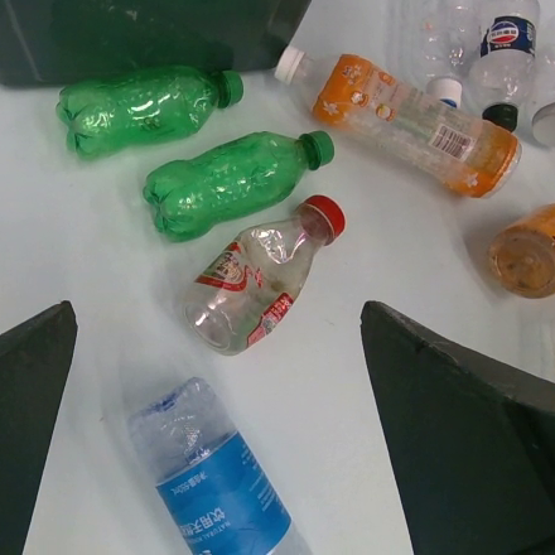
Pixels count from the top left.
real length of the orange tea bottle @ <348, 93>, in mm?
218 millimeters
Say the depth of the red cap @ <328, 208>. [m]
0.394 meters
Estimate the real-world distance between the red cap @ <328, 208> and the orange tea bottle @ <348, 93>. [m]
0.102 meters
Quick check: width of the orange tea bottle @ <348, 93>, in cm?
5.8 centimeters
